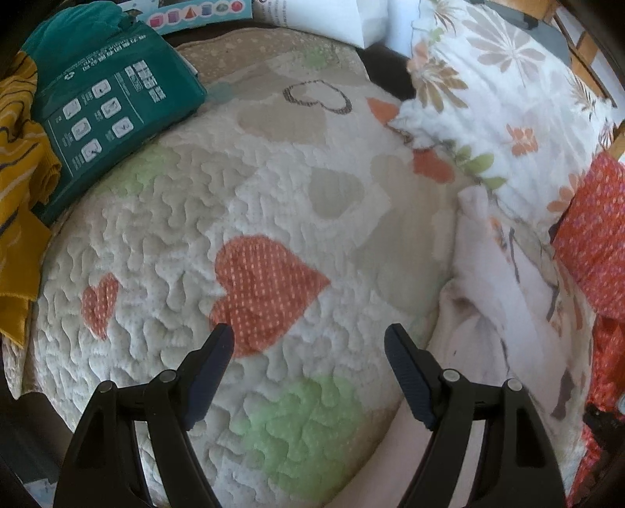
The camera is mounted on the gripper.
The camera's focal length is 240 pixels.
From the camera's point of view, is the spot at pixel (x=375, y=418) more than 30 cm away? Nope
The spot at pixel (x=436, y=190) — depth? Approximately 28.9 cm
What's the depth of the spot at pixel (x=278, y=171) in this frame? Approximately 22.4 cm
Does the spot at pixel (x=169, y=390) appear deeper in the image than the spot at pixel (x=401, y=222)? Nope
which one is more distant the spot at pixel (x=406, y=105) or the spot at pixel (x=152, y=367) The spot at pixel (x=406, y=105)
